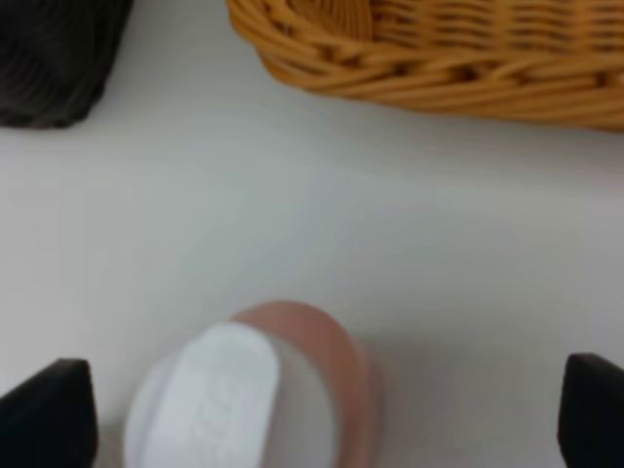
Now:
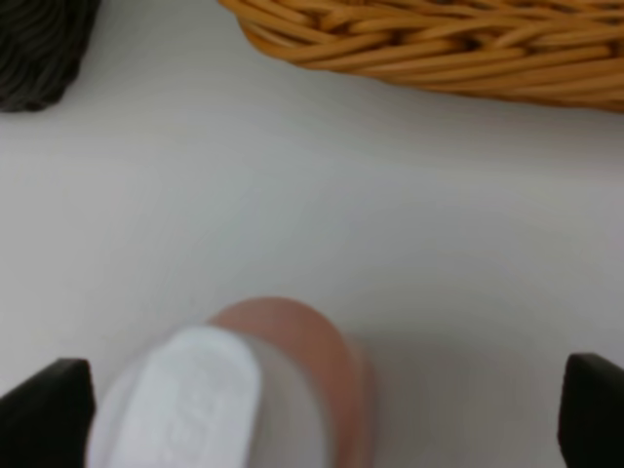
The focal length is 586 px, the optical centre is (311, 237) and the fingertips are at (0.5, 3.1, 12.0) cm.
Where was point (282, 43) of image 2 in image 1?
[297, 73]
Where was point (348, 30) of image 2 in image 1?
[358, 63]
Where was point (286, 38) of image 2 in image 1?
[301, 69]
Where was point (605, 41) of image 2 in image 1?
[594, 72]
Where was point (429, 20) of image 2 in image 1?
[432, 54]
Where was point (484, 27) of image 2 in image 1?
[482, 60]
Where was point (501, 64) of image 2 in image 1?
[496, 93]
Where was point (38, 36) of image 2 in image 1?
[68, 63]
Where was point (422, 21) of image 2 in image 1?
[426, 55]
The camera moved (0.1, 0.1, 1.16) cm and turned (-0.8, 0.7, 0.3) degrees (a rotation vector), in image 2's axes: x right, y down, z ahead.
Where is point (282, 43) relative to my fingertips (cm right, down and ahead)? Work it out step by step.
Match in image 1: (297, 73)
Lens distortion: small
Without the rotation = (297, 73) rotated by (0.8, -0.7, -0.3) degrees = (289, 64)
Shift in y = 64 - 43 = 21 px
Pixels from centre = 64 - 237 = -173 px
Depth = (focal length * move down - pixels from centre * move ahead) / shift = (586 * 0.1 - (-173) * 1.16) / 21 = (58.6 - (-200.68)) / 21 = 259.28 / 21 = 12.3 cm
Right of the camera = (x - centre x) * depth / focal length = (282 - 311) * 12.3 / 586 = -0.6 cm
Down from the camera = (y - centre y) * depth / focal length = (43 - 237) * 12.3 / 586 = -4.1 cm
From the fingertips = (right, down, depth) - fingertips = (-0.6, -4.1, 12.3) - (0.5, 3.1, 12.0) = (-1.1, -7.2, 0.3) cm
Between the fingers? no
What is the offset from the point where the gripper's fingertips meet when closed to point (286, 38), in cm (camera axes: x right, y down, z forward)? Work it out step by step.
Match in image 1: (301, 69)
Lens distortion: small
Without the rotation = (301, 69) rotated by (0.8, -0.7, -0.3) degrees = (293, 60)
Shift in y = 60 - 38 = 22 px
Pixels from centre = 60 - 237 = -177 px
Depth = (focal length * move down - pixels from centre * move ahead) / shift = (586 * 0.1 - (-177) * 1.16) / 22 = (58.6 - (-205.32)) / 22 = 263.92 / 22 = 12.0 cm
Right of the camera = (x - centre x) * depth / focal length = (286 - 311) * 12.0 / 586 = -0.5 cm
Down from the camera = (y - centre y) * depth / focal length = (38 - 237) * 12.0 / 586 = -4.1 cm
From the fingertips = (right, down, depth) - fingertips = (-0.5, -4.1, 12.0) - (0.5, 3.1, 12.0) = (-1.0, -7.2, 0.0) cm
Between the fingers? no
